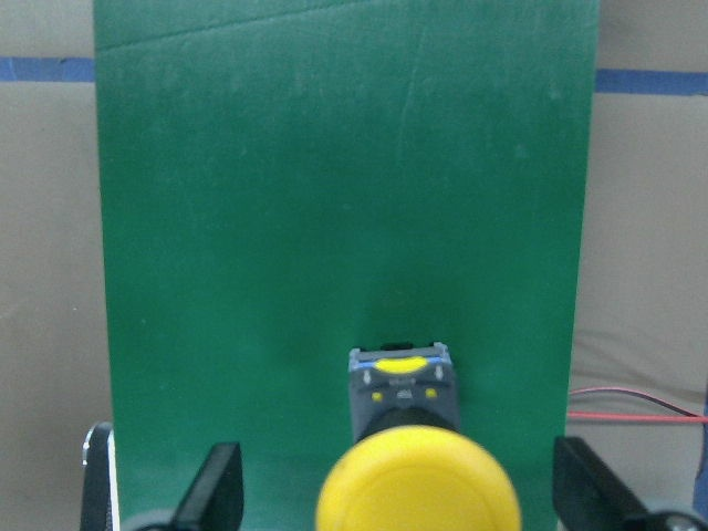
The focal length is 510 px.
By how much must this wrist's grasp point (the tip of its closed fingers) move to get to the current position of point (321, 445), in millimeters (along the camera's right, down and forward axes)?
(-23, 2, 11)

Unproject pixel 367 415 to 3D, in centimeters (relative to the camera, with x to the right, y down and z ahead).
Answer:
(0.3, 4.3, 14.6)

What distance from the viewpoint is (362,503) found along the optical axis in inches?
4.75

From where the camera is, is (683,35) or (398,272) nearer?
(398,272)

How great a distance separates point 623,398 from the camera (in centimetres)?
24.2

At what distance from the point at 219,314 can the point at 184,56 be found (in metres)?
0.080

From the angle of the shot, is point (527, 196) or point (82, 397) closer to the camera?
point (527, 196)

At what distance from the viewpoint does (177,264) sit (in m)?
0.163

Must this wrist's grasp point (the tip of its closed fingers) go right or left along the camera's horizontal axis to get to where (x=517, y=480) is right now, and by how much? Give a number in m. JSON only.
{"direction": "right", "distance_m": 0.042}

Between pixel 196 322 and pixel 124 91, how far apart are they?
75mm

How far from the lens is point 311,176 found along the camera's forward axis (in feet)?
0.525

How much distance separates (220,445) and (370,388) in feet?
0.146

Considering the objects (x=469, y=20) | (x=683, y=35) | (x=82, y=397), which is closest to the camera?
(x=469, y=20)

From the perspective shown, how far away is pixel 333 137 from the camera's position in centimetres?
15.8

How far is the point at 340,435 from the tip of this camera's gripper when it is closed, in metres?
0.020

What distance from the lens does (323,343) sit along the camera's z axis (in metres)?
0.167

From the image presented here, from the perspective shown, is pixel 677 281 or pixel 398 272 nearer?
pixel 398 272

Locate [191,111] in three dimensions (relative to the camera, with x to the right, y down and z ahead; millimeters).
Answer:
(-50, -47, 157)

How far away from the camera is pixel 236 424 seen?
6.72 inches

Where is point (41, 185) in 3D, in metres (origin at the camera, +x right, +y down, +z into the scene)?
(-0.143, -0.036, 0.232)

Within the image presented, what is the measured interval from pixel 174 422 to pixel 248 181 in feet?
0.272

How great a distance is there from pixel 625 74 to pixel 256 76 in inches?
6.42

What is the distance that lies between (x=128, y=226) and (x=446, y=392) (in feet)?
0.359

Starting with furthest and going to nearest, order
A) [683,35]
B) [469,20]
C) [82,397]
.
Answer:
[82,397]
[683,35]
[469,20]

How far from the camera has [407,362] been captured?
0.499 ft

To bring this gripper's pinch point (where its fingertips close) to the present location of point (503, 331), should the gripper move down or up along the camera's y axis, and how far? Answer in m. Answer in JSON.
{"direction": "up", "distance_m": 0.037}

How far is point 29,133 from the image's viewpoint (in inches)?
9.03
